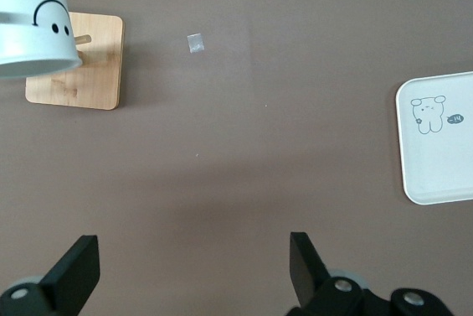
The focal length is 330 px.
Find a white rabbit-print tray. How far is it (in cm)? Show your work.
Pixel: (440, 106)
Opposite edges: (438, 76), (449, 201)
Size in the image = √((449 - 438)² + (201 - 76)²) = 125 px
Real size ≈ 21.9 cm
Distance = focal length × real size / size in the image = 330 × 21.9 / 125 = 57.8 cm
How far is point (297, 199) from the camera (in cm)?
56.8
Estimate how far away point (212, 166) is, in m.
0.567
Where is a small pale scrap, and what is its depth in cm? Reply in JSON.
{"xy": [194, 39], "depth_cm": 55.6}
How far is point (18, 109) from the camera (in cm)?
56.7
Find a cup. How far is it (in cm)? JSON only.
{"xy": [19, 31], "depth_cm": 28.0}
